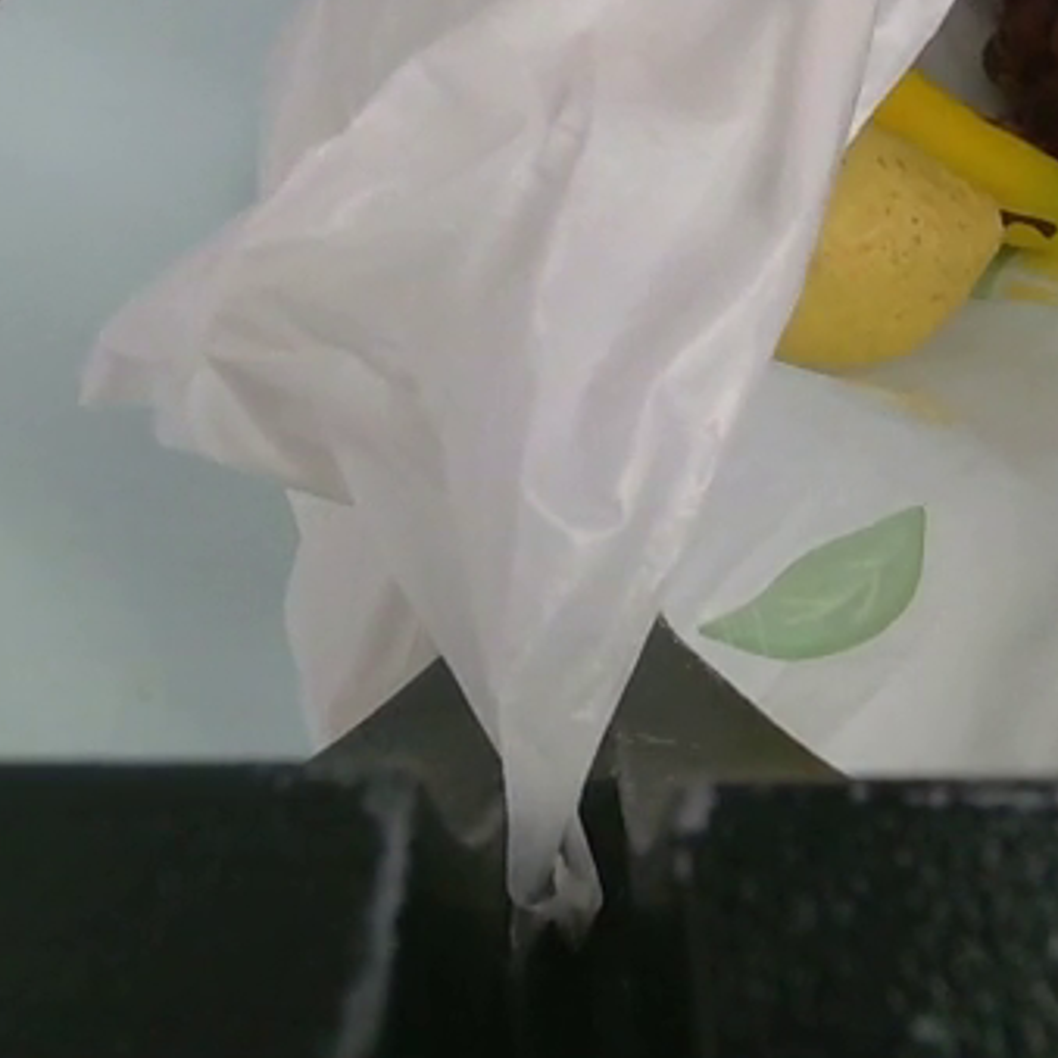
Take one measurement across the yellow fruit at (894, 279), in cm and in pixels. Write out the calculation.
Actual span ≈ 6.3 cm
Endpoints: (864, 368), (935, 161)
Apparent span = √((935 - 864)² + (368 - 161)²) = 219 px
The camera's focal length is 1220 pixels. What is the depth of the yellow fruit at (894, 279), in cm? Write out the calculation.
Distance from the camera = focal length · actual span / apparent span = 1220 · 6.3 / 219 = 35.1 cm
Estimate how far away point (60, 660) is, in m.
0.35
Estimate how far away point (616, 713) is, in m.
0.09
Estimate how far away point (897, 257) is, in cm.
34.4
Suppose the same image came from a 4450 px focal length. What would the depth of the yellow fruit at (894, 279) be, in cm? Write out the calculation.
Distance from the camera = focal length · actual span / apparent span = 4450 · 6.3 / 219 = 128.0 cm
